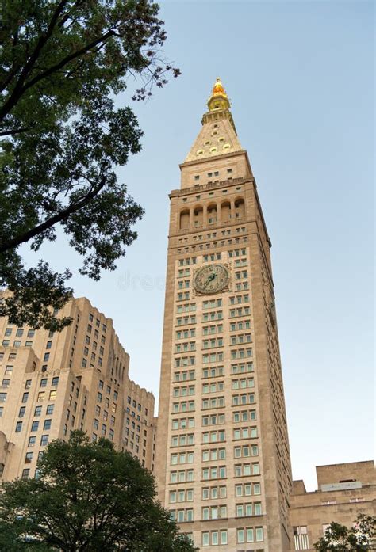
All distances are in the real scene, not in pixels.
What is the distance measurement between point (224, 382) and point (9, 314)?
53.3 metres

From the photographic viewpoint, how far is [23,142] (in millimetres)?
24531

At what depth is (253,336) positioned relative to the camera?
3140 inches

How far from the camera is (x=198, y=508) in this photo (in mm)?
66312

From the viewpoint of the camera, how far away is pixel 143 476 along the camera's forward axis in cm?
4009

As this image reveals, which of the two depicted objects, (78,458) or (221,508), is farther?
(221,508)

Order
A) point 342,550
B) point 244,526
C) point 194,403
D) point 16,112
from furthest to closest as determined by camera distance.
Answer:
point 194,403 > point 244,526 > point 342,550 > point 16,112

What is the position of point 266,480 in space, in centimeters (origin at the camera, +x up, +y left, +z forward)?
(-2316, -893, 6631)

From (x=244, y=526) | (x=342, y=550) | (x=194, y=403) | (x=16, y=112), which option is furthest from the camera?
(x=194, y=403)

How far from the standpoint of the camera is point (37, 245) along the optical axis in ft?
83.7

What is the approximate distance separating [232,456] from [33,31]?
2282 inches

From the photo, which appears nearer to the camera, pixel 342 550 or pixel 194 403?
pixel 342 550

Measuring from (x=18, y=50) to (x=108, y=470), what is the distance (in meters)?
27.6

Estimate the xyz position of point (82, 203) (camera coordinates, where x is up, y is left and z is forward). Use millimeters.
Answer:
(2925, 4213, 23484)

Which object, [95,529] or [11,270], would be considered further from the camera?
[95,529]

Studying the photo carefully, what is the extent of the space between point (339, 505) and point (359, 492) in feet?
11.1

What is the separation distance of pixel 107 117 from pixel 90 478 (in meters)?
24.6

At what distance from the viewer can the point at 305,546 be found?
217 feet

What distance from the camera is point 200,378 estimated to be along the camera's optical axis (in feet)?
255

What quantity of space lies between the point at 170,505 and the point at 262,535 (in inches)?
435

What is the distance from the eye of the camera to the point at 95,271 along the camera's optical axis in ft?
86.9

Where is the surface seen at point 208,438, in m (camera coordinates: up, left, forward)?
(-19.95, -2.48, 71.88)

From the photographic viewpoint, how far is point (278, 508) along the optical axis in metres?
64.1
